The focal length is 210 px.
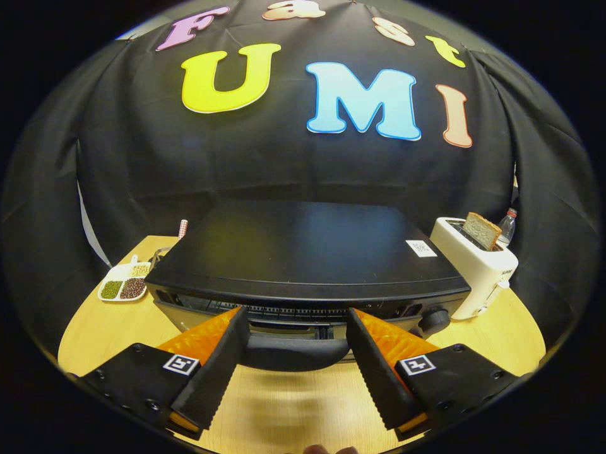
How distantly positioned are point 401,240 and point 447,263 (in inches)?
2.74

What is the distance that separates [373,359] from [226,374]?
8.0 centimetres

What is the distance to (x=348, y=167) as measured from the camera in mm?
598

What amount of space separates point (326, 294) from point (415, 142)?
0.664 metres

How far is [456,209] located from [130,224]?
1288 mm

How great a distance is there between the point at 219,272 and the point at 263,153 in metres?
0.489

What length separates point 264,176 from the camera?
0.594 metres

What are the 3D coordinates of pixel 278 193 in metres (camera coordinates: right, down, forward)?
(-0.076, -0.116, 0.620)

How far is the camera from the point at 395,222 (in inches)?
11.57

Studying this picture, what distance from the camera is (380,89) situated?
1.593ft

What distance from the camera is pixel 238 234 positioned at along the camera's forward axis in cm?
24.5

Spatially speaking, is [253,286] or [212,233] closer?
[253,286]

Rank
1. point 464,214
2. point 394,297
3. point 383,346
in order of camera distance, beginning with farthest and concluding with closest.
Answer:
point 464,214, point 394,297, point 383,346

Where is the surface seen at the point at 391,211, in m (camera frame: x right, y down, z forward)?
(0.154, -0.032, 0.340)

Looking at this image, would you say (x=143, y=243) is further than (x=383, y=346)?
Yes

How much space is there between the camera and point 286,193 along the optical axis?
0.622 meters

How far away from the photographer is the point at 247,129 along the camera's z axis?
529 mm

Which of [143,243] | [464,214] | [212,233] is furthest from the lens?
[464,214]

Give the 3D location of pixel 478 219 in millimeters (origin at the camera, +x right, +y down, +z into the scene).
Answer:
(382, -25, 332)

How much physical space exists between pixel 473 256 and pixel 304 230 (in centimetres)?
30.5

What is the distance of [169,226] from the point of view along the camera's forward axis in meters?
0.624

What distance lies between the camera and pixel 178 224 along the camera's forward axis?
626 mm

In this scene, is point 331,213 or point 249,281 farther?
point 331,213
